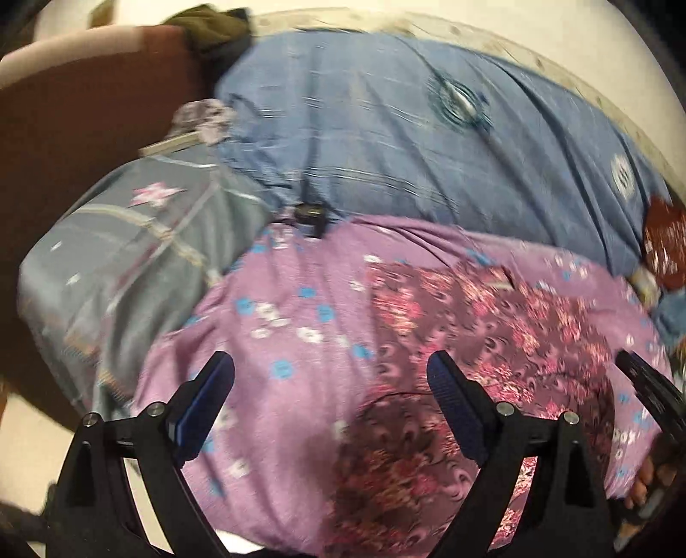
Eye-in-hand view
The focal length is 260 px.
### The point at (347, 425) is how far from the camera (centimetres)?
Maybe 21.5 cm.

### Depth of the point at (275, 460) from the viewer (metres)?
About 0.193 m from the camera.

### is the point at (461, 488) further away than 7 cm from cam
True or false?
true

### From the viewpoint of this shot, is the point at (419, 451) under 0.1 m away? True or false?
false

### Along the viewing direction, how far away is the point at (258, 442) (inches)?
Somewhere near 8.0 in.

